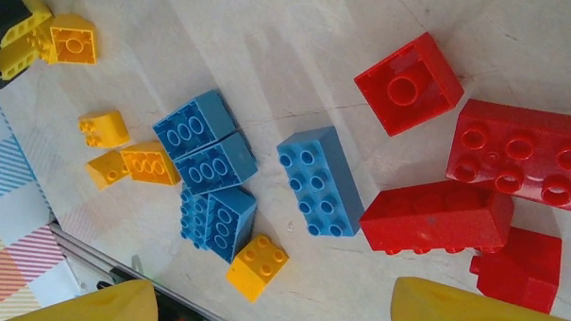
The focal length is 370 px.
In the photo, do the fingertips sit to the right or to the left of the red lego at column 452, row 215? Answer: left
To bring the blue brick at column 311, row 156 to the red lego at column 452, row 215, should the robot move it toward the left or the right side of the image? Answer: right
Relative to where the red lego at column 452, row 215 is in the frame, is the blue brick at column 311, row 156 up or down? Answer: up
